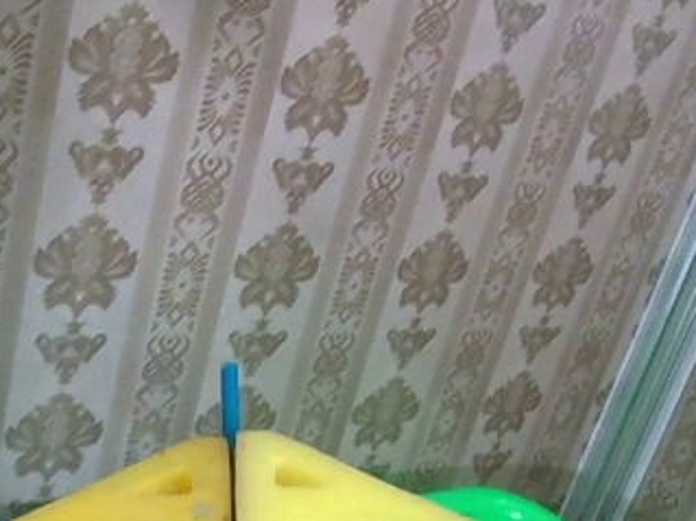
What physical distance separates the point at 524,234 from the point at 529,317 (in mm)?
88

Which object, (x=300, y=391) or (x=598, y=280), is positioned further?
(x=598, y=280)

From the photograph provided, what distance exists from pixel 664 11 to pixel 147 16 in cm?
42.3

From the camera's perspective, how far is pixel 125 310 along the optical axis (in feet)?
1.858

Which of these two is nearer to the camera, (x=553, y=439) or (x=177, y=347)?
(x=177, y=347)

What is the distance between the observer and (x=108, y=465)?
0.620m

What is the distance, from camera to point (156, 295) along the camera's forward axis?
1.881 ft

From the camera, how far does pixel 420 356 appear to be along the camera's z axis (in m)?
0.732

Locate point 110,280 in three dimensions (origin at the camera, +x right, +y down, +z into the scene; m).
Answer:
(-0.157, 0.013, 0.549)

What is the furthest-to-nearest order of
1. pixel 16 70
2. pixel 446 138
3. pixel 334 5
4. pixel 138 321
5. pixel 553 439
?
pixel 553 439 > pixel 446 138 > pixel 138 321 > pixel 334 5 > pixel 16 70

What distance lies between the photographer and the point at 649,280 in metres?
0.838

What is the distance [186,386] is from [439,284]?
0.219m

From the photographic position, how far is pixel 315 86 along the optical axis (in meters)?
0.560

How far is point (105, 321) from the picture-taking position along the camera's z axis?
22.13 inches

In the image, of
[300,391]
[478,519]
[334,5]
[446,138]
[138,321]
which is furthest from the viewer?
[478,519]

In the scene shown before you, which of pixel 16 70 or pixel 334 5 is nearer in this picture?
pixel 16 70

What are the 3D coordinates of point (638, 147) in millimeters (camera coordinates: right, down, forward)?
(240, -97, 747)

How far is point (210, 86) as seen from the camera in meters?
0.521

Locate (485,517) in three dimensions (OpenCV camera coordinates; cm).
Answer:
(11.5, 21.9, 78.3)

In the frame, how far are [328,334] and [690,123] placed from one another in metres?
0.366

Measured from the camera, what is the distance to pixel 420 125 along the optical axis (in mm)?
619

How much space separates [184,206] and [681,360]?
1.743ft

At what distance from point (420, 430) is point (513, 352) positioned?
108mm
